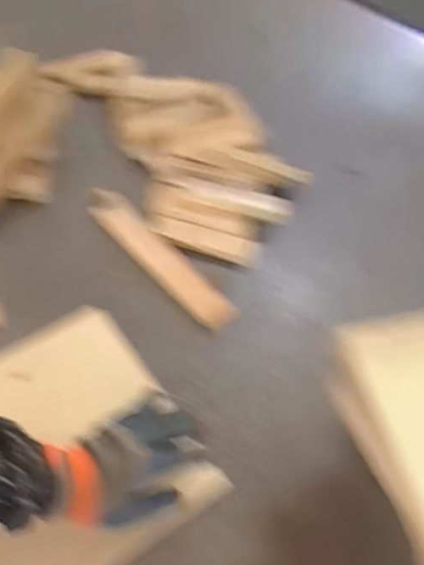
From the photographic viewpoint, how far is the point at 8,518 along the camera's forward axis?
39.7cm

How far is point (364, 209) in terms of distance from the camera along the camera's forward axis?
92.6 cm

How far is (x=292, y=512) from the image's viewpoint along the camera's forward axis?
52.0 centimetres

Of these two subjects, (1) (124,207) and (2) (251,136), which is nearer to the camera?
(1) (124,207)

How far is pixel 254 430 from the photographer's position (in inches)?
23.73

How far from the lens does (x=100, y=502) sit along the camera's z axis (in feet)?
1.436

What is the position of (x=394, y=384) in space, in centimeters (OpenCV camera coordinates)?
(15.2, 8.6, 40.3)

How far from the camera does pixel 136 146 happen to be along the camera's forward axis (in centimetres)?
86.9

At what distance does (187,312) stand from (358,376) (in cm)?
32.2

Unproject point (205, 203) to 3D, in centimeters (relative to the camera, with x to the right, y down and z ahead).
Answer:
(-1.2, -12.4, 79.8)

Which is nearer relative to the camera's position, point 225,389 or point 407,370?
point 407,370

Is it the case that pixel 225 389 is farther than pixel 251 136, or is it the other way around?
pixel 251 136

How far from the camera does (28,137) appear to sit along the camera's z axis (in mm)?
784

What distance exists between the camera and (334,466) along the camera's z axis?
554mm

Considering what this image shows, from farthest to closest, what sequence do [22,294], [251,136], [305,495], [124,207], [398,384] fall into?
[251,136]
[124,207]
[22,294]
[305,495]
[398,384]

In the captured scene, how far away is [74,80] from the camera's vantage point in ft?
3.173

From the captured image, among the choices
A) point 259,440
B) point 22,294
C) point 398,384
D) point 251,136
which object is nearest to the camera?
point 398,384

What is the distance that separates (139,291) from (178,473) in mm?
299

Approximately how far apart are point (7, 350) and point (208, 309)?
0.921 ft

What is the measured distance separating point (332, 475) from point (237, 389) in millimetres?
164

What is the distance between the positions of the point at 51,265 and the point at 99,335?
167 mm

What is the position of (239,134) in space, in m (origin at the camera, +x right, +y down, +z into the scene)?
(0.046, -0.256, 0.894)

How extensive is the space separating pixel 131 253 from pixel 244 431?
31.4cm
